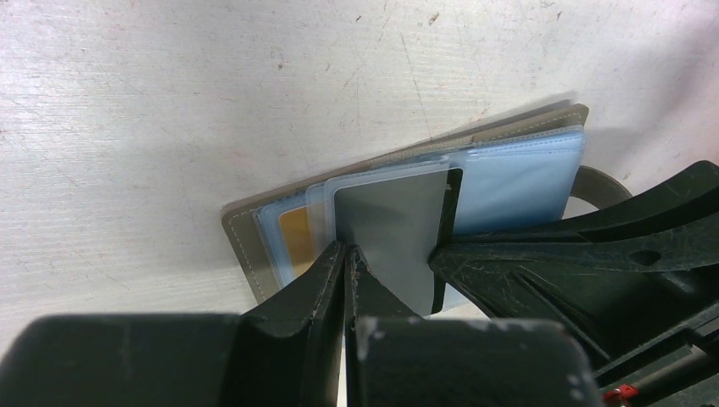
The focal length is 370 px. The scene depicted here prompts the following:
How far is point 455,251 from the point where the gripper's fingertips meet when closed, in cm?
5.1

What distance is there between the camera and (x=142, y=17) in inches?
3.54

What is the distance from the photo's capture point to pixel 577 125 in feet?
0.53

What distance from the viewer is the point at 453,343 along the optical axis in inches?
1.23

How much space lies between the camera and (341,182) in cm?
13.8

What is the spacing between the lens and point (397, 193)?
147mm

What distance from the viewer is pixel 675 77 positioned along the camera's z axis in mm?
185

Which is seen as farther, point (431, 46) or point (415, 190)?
point (415, 190)

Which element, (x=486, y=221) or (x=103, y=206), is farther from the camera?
(x=486, y=221)

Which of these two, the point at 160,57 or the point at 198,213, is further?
the point at 198,213

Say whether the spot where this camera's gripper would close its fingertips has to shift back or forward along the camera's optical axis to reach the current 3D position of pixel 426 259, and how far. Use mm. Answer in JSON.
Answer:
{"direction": "forward", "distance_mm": 23}

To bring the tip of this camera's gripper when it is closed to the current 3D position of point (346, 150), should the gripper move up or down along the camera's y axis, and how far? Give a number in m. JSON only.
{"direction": "up", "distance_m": 0.038}

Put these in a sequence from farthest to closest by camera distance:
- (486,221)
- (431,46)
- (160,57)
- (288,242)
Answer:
1. (486,221)
2. (288,242)
3. (431,46)
4. (160,57)

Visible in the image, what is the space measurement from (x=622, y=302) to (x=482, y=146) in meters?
0.08

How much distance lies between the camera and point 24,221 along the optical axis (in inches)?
4.19

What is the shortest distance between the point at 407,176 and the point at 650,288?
10.2 centimetres

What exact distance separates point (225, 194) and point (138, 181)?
0.03 metres

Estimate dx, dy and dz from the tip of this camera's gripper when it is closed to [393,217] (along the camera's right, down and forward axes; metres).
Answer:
(0.020, -0.013, 0.003)

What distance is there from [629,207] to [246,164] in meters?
0.16

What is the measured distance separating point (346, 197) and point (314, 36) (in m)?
0.06

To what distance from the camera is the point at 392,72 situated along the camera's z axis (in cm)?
12.4

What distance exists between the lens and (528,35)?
0.14m

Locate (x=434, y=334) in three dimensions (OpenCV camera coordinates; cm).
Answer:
(0.7, 1.1, 3.2)

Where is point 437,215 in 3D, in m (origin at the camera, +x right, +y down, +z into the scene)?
(0.035, 0.003, 0.159)

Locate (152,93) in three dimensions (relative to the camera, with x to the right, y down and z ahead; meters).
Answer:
(-0.057, -0.032, 0.100)

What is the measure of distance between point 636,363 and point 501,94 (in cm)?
11.7

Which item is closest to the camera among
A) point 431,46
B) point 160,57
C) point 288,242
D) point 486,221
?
point 160,57
